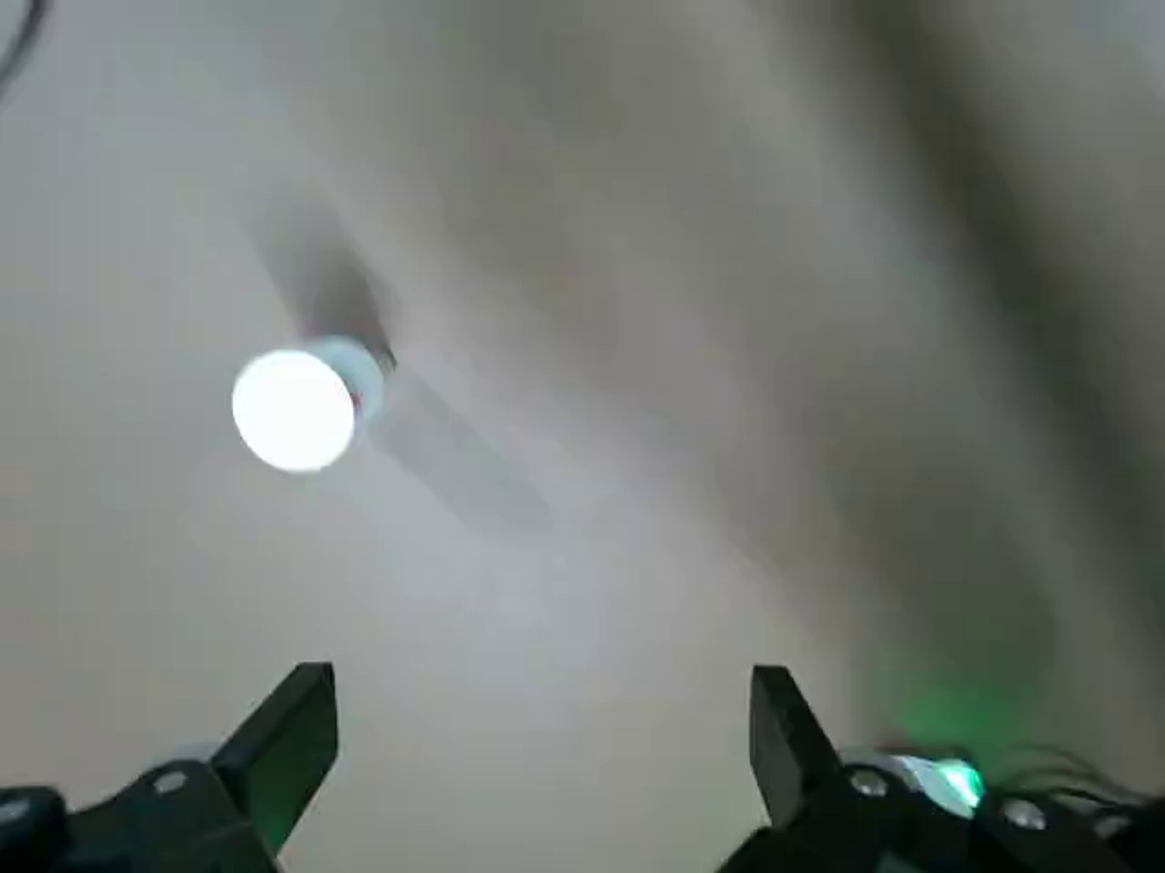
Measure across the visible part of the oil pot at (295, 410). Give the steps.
Physical size ≈ 6.3 cm
Opposite edges: (296, 348), (325, 466)
Size in the image = sqrt((325 - 296)^2 + (466 - 348)^2) = 122 px
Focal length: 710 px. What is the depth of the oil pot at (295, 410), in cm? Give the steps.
Distance from the camera = focal length * physical size / size in the image = 710 * 6.3 / 122 = 36.7 cm
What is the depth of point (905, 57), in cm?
54.1
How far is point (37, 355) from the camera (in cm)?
50.0
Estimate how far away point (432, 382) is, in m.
0.544
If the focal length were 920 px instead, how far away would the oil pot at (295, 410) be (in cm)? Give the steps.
Distance from the camera = focal length * physical size / size in the image = 920 * 6.3 / 122 = 47.5 cm
